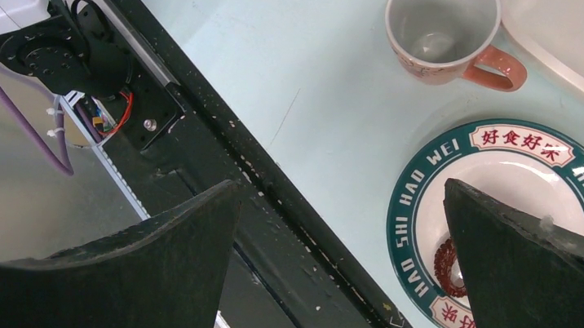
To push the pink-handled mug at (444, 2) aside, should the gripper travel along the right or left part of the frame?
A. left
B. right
B. right
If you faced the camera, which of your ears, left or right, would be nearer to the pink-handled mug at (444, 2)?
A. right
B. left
B. left
